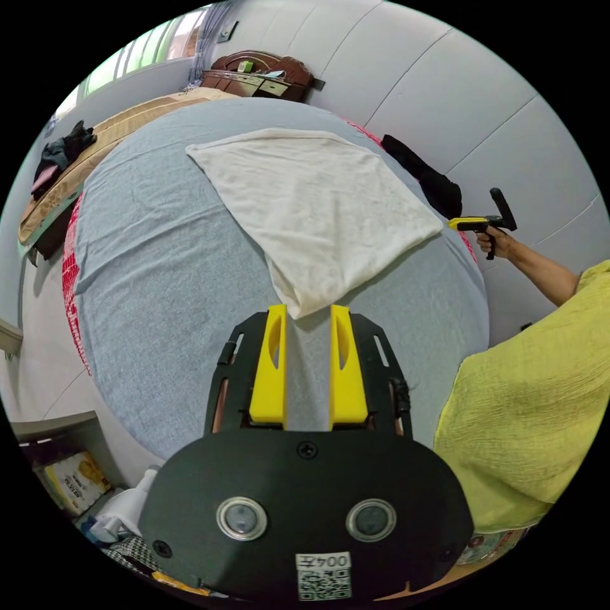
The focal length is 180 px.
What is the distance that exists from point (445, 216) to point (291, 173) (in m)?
0.752

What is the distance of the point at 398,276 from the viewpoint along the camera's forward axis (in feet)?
1.030

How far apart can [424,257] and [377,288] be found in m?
0.232

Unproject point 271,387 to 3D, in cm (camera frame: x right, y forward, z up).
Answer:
(-1.6, 7.1, -3.2)

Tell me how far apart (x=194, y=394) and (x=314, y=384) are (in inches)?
5.27

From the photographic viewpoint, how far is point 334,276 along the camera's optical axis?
0.829ft

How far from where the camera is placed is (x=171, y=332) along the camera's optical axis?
154 mm

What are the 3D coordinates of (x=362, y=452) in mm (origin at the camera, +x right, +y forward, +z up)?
(17, 45, -45)

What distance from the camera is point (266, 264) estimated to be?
0.218m

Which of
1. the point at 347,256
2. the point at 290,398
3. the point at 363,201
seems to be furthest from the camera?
the point at 363,201

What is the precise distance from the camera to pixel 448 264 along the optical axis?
450 mm

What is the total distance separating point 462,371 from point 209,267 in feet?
1.726

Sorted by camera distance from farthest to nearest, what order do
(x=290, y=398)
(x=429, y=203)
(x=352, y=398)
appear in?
(x=429, y=203) → (x=290, y=398) → (x=352, y=398)

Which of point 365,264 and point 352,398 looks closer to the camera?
point 352,398

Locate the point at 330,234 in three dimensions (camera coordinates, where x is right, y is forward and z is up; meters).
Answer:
(0.034, 0.272, 0.124)

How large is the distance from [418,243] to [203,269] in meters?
0.478

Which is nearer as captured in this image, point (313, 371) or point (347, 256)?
point (313, 371)

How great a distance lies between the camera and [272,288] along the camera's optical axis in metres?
0.213

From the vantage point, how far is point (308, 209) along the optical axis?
270 millimetres

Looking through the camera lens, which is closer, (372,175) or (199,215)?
(199,215)

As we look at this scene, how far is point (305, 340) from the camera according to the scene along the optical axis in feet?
0.688

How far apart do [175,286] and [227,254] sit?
75mm

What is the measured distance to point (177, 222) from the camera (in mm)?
186
